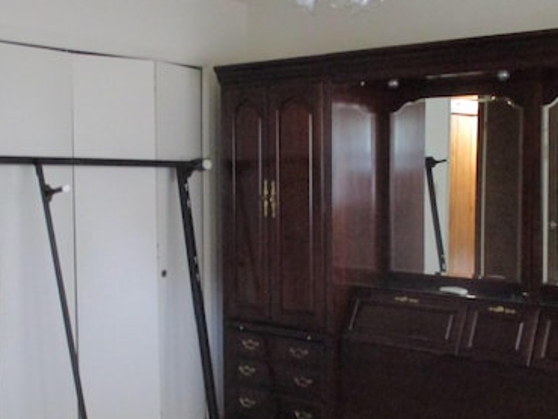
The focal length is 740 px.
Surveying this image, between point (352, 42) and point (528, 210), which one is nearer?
point (528, 210)

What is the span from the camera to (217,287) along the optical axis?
420cm

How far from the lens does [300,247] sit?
3.63m

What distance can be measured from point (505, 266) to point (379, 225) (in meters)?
0.68

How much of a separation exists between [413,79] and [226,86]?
0.97 m

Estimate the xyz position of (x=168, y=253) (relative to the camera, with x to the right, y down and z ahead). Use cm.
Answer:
(-59, 24, 393)

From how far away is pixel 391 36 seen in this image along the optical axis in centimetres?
379

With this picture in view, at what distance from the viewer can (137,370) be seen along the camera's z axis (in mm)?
3793

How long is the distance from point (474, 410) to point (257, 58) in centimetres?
231

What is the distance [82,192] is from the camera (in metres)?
3.52

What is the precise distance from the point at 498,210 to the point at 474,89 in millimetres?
582

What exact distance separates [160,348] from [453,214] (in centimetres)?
166

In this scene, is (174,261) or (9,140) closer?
(9,140)

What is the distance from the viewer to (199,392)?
4.14 metres

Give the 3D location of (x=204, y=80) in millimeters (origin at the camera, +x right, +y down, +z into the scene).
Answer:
(-413, -713, 4107)

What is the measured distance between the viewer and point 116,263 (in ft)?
12.1

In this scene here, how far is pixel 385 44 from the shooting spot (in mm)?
3808

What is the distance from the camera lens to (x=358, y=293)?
363cm

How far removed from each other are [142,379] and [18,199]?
116 cm

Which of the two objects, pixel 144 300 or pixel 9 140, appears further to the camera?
pixel 144 300

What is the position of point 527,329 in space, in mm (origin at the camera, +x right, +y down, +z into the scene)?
(1032, 499, 3089)
